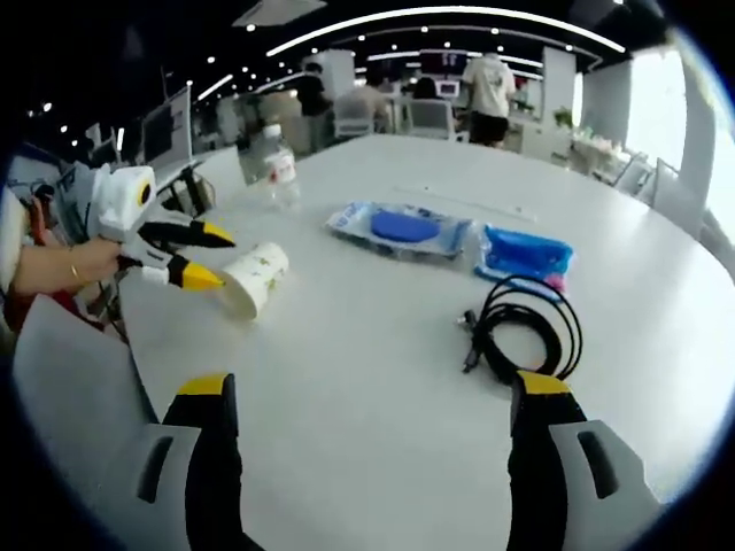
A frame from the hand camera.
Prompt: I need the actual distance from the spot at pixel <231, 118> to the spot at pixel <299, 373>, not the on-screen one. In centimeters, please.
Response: 496.9 centimeters

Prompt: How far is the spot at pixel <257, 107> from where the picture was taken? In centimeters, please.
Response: 338.6 centimeters

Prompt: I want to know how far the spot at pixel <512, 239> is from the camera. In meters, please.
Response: 0.273 meters

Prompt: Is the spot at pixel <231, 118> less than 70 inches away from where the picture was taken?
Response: no

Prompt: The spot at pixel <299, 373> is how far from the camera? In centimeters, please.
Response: 20.4 centimeters

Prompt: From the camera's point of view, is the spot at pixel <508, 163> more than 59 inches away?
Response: no

